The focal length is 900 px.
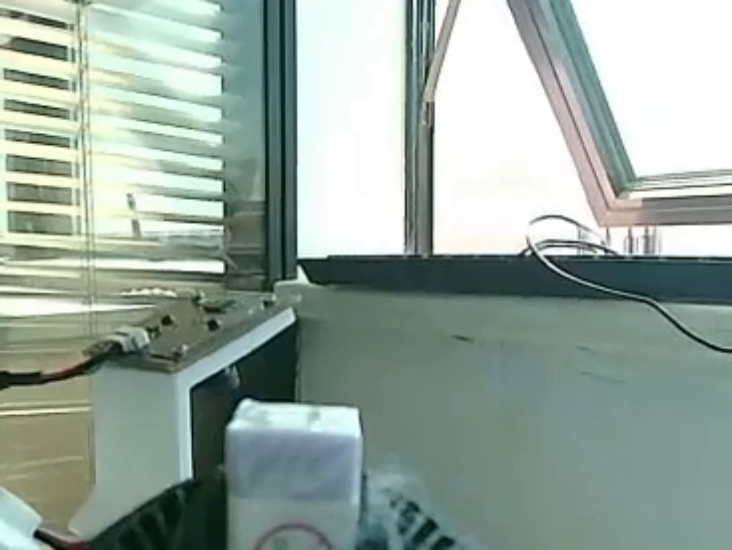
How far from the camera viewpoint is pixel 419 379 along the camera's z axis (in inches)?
27.79

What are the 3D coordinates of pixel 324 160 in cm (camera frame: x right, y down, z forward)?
(-4.0, -10.8, 85.1)

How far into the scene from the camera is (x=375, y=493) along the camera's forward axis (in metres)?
0.12

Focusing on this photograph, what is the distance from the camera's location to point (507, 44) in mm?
1009

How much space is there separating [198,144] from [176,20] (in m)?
0.11

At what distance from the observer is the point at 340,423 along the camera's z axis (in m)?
0.11

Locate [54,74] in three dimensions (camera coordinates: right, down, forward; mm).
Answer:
(-252, -162, 725)

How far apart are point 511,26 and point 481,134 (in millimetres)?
125

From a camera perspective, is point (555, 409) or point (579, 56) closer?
point (555, 409)

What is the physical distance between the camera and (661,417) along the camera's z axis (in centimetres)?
54.8

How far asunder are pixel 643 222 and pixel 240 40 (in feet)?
1.73

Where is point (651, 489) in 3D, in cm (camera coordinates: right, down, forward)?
(17.4, 13.1, 55.6)

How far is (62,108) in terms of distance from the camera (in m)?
0.73

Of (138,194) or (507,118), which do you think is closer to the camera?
(138,194)

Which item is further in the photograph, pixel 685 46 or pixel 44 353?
pixel 685 46

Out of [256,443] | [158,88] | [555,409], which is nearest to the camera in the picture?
[256,443]

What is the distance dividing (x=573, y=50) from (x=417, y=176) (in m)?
0.25

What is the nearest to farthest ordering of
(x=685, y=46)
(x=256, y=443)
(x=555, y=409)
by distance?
(x=256, y=443), (x=555, y=409), (x=685, y=46)

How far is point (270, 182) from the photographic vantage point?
82.1 cm

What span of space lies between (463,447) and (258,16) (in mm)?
422

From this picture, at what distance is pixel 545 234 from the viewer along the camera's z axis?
105.5 cm

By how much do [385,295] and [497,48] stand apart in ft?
1.40

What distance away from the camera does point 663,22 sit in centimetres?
95.3
